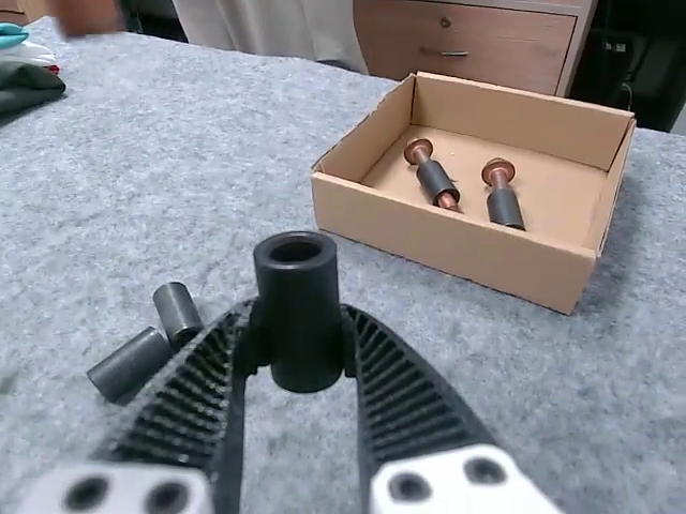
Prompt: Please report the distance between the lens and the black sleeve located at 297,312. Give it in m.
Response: 0.116 m

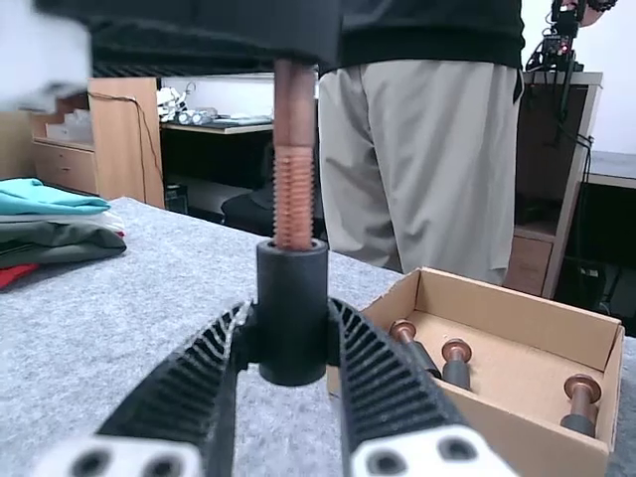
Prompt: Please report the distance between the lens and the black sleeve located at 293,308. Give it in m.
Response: 0.121 m

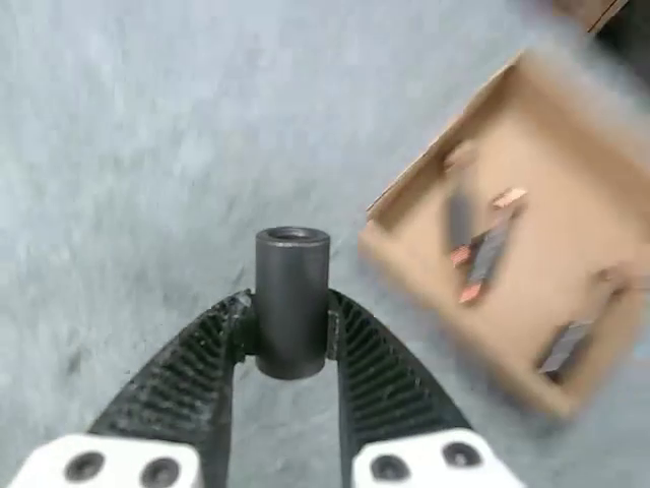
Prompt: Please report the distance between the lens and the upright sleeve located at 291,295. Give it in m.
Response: 0.120 m

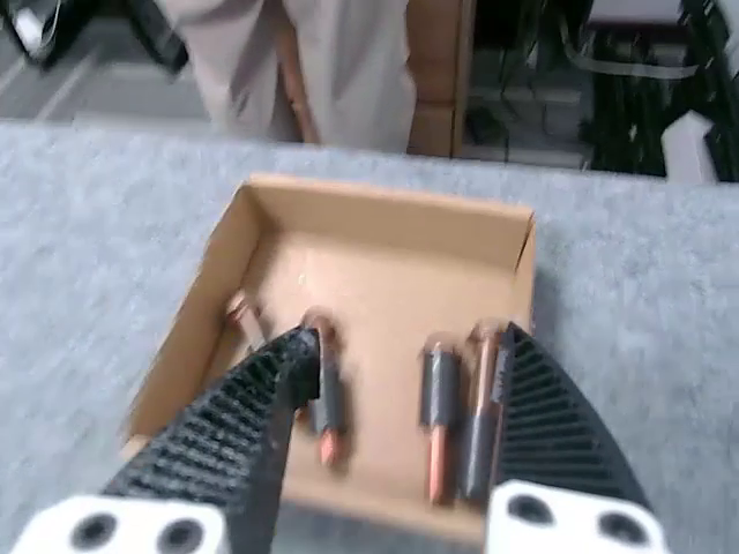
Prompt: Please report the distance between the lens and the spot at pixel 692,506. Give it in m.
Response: 0.210 m

